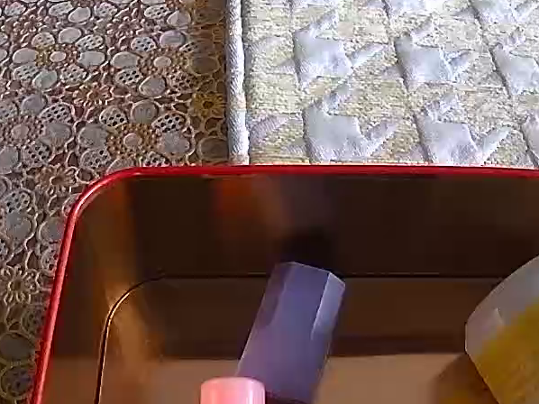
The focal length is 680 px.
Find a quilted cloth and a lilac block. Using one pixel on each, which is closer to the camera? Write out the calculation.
Quilted cloth: at (419, 10), depth ≈ 27.9 cm
Lilac block: at (289, 339), depth ≈ 18.0 cm
Compare the depths: 18.0 < 27.9
Answer: lilac block
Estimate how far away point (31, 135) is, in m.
0.258
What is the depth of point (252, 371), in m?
0.177
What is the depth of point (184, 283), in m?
0.199
